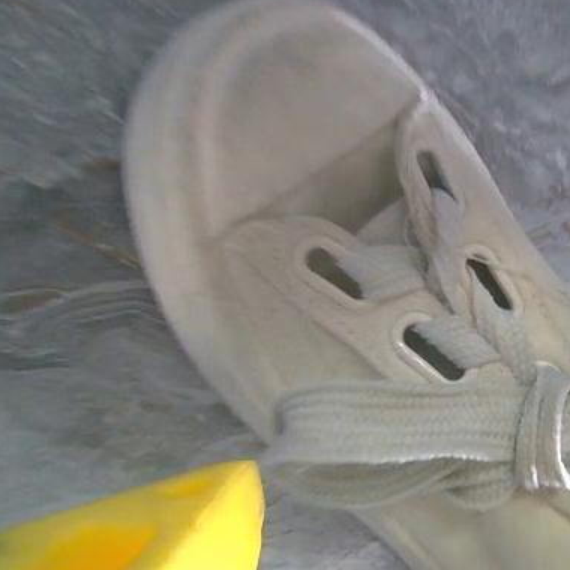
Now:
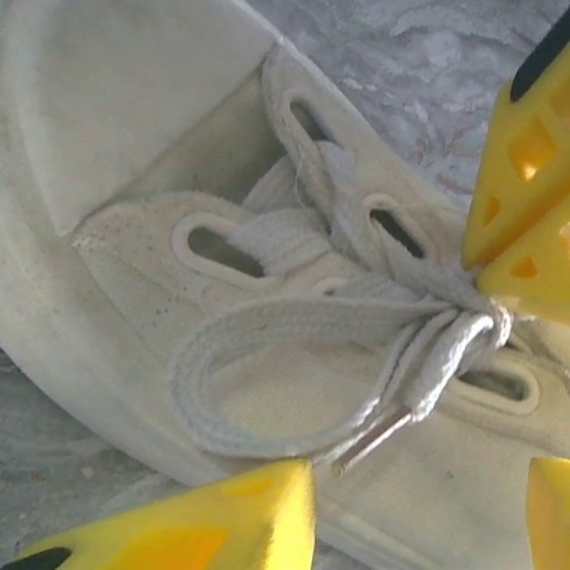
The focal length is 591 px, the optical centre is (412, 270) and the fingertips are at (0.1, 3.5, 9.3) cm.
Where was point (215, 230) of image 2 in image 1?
[329, 252]
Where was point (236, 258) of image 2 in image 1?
[341, 279]
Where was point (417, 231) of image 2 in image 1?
[508, 285]
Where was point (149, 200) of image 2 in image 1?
[282, 219]
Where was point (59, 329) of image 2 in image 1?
[198, 306]
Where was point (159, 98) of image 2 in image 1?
[308, 138]
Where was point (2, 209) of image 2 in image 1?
[177, 208]
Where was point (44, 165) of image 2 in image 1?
[211, 181]
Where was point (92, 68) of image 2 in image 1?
[261, 109]
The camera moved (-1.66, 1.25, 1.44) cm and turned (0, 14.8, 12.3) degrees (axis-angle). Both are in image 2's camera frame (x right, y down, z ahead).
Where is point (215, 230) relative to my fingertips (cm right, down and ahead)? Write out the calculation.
In image 1: (329, 252)
Lens distortion: small
Corrected for the turn = (329, 252) rotated by (0, -14.8, -12.3) degrees = (163, 287)
Parallax in y = 287 - 230 = 57 px
Pixels from centre = 287 - 270 = 17 px
Depth = (focal length × move down - pixels from centre × move ahead) / parallax = (591 × 1.25 - 17 × 1.44) / 57 = (738.75 - 24.48) / 57 = 714.27 / 57 = 12.5 cm
Right of the camera = (x - centre x) × depth / focal length = (215 - 412) × 12.5 / 591 = -4.2 cm
Down from the camera = (y - centre y) × depth / focal length = (230 - 270) × 12.5 / 591 = -0.8 cm
From the fingertips = (right, down, depth) - fingertips = (-4.2, -0.8, 12.5) - (0.1, 3.5, 9.3) = (-4.3, -4.3, 3.2) cm
Is that point where the fingertips would close? no
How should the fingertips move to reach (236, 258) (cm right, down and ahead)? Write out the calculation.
In image 1: (341, 279)
Lens distortion: small
Corrected for the turn = (341, 279) rotated by (0, -14.8, -12.3) degrees = (183, 313)
Parallax in y = 313 - 258 = 55 px
Pixels from centre = 313 - 270 = 43 px
Depth = (focal length × move down - pixels from centre × move ahead) / parallax = (591 × 1.25 - 43 × 1.44) / 55 = (738.75 - 61.92) / 55 = 676.83 / 55 = 12.3 cm
Right of the camera = (x - centre x) × depth / focal length = (236 - 412) × 12.3 / 591 = -3.7 cm
Down from the camera = (y - centre y) × depth / focal length = (258 - 270) × 12.3 / 591 = -0.2 cm
From the fingertips = (right, down, depth) - fingertips = (-3.7, -0.2, 12.3) - (0.1, 3.5, 9.3) = (-3.8, -3.7, 3.0) cm
Is that point where the fingertips would close? no
